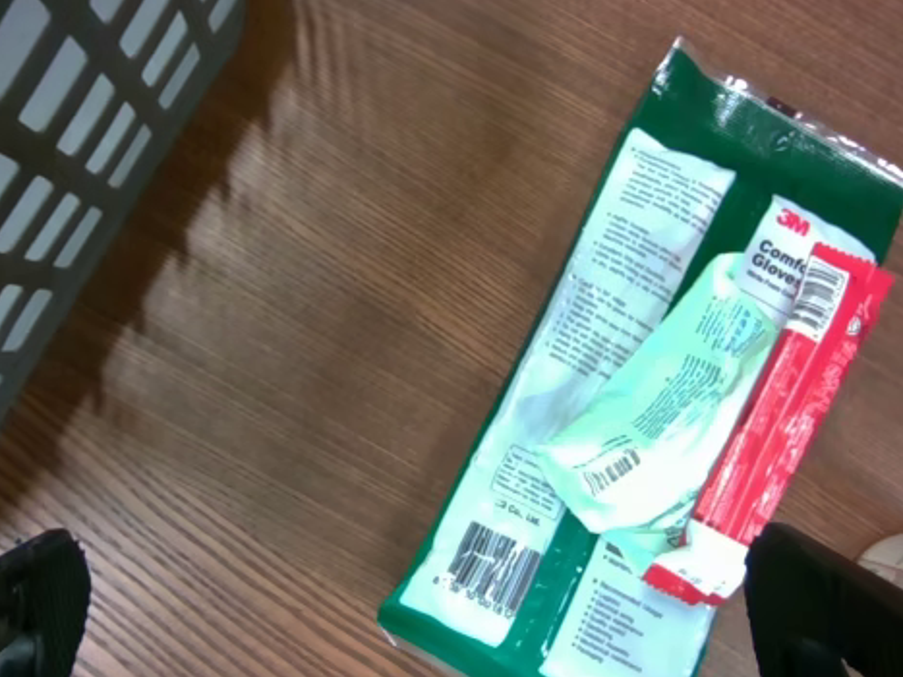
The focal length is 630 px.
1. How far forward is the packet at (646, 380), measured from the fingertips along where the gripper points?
about 15.4 centimeters
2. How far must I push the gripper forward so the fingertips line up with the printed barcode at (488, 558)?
about 13.1 centimeters
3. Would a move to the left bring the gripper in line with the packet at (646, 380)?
no
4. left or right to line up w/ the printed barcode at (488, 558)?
right
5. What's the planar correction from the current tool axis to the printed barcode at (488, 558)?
right by 3.0 centimeters, then down by 13.2 centimeters
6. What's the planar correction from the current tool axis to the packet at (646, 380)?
right by 9.4 centimeters, then down by 5.6 centimeters
